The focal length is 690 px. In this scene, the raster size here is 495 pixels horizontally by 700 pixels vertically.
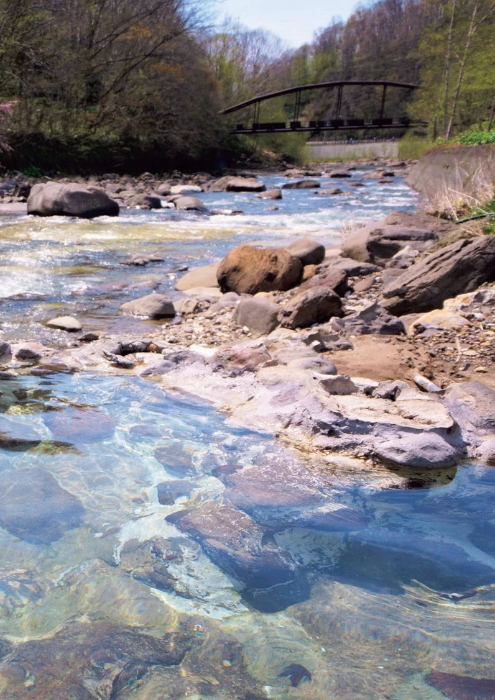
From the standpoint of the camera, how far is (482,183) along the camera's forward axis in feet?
29.8

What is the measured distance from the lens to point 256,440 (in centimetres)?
353

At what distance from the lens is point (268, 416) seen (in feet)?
12.4

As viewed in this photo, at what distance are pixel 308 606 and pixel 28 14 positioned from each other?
2721cm

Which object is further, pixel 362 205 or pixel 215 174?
pixel 215 174

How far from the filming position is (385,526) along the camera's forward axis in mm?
2699

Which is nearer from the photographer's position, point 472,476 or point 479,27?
point 472,476

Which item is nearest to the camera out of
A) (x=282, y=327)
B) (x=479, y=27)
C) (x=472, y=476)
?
(x=472, y=476)

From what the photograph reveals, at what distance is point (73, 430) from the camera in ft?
12.1

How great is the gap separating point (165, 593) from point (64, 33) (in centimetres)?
2832

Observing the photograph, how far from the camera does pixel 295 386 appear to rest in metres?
3.95

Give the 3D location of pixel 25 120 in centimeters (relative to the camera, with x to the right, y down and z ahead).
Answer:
(-780, -807, 2493)

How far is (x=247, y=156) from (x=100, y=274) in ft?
94.7

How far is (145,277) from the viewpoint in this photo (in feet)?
28.5

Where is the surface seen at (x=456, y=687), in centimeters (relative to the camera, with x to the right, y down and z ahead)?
(57, 92, 182)

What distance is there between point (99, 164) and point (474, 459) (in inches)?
981

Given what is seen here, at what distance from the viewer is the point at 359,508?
9.33ft

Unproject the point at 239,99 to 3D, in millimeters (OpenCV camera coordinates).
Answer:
(-487, -15777, 44184)

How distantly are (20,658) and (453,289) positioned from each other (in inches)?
196

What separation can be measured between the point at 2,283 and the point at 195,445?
217 inches

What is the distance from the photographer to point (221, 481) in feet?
10.1

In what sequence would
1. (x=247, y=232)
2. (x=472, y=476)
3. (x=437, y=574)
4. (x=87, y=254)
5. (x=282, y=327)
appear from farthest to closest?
(x=247, y=232) → (x=87, y=254) → (x=282, y=327) → (x=472, y=476) → (x=437, y=574)

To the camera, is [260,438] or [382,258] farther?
[382,258]
